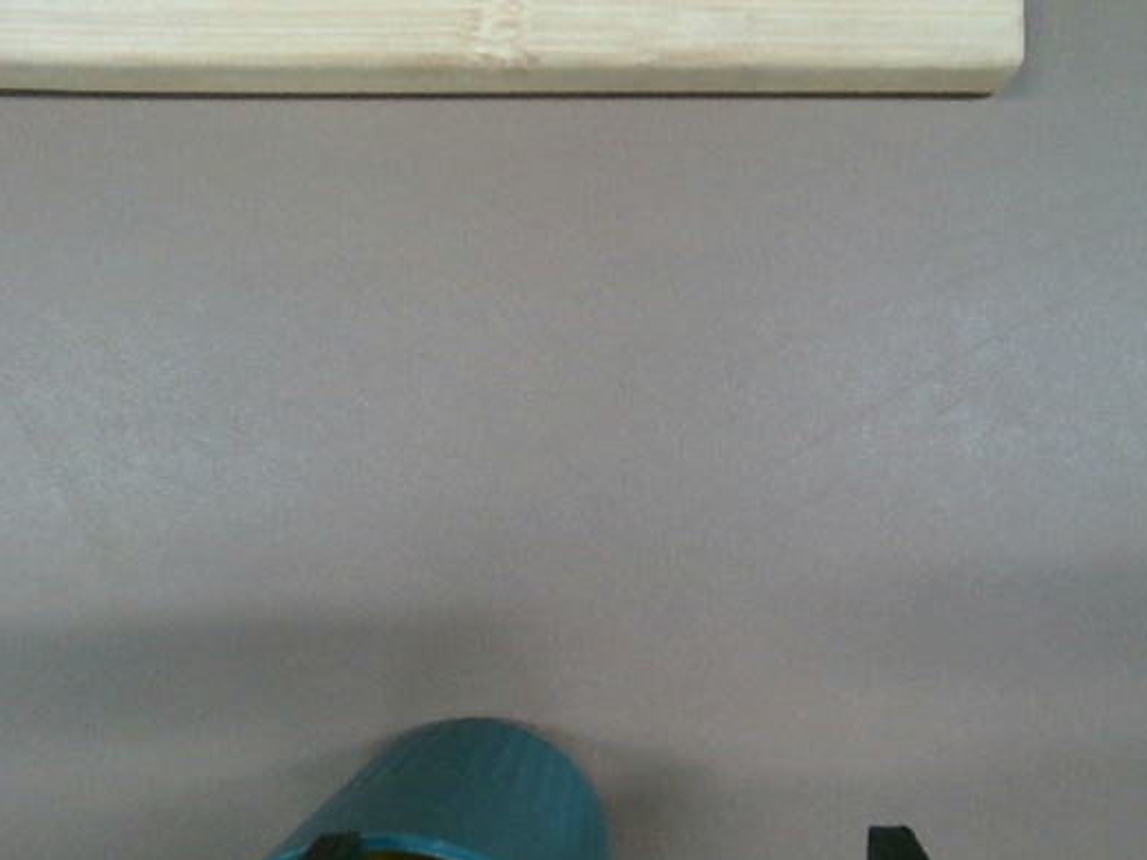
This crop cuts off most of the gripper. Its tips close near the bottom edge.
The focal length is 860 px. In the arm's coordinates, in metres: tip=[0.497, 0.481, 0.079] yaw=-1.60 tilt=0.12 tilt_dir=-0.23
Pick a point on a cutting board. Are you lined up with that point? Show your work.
Cutting board: pixel (34, 45)
Where the gripper would land: (626, 744)
Offset right in the image ≈ -0.145 m
Offset up in the image ≈ 0.183 m
Image right, in the arm's axes = (cos(yaw), sin(yaw)) = (cos(-1.60), sin(-1.60)) = (-0.029, -1.000)
Image up, in the arm's axes = (-sin(yaw), cos(yaw)) = (1.000, -0.029)
Move = offset right × image right + offset up × image up = -0.145 × (-0.029, -1.000) + 0.183 × (1.000, -0.029) = (0.187, 0.140) m
Target = tip + move = (0.497, 0.481) + (0.187, 0.140) = (0.684, 0.621) m
Distance to move = √(0.187² + 0.140²) = 0.234 m
Lined up (within 0.02 m)? 0.234 ≥ 0.02, so no
